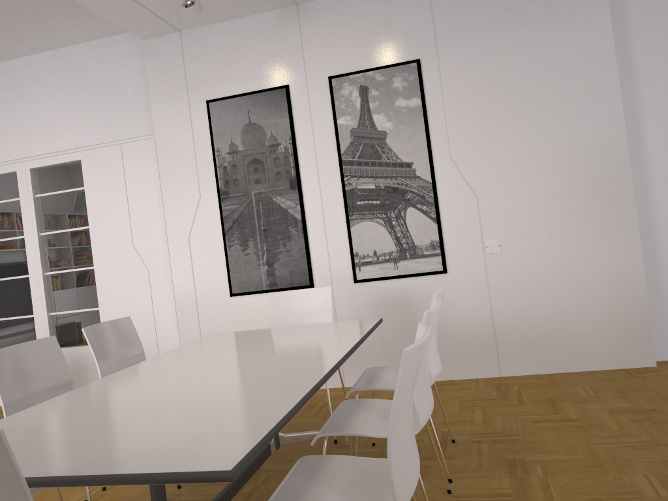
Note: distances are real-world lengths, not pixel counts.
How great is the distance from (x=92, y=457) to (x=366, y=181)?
11.7ft

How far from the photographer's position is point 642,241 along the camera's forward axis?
15.0ft

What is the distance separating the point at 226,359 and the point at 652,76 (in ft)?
12.8

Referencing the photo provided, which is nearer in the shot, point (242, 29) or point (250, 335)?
point (250, 335)

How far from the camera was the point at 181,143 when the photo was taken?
528cm

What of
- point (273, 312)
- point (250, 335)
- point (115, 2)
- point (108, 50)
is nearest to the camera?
point (250, 335)

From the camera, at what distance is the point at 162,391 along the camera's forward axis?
2.35m

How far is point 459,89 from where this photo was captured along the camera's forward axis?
4.70 meters

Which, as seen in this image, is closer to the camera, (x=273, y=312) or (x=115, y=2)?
(x=273, y=312)

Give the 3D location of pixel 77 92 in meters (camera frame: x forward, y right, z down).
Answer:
(5.71, -2.53, -1.43)

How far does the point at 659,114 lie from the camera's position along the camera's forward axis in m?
4.51

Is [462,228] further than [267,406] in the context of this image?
Yes

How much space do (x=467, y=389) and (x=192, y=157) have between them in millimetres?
3099

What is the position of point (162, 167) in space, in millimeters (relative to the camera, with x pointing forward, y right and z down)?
(5327, -1577, -654)

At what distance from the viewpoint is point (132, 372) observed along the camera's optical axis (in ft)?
9.43

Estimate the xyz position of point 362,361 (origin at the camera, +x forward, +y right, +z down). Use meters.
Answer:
(4.93, 0.24, 1.05)

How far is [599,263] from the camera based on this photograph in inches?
176

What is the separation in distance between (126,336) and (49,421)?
65.5 inches

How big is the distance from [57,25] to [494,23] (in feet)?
12.6

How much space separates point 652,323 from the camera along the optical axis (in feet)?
14.9

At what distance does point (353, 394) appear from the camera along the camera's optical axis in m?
4.68

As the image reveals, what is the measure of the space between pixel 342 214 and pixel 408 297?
90cm

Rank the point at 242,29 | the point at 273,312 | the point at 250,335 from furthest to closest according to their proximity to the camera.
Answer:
the point at 242,29, the point at 273,312, the point at 250,335
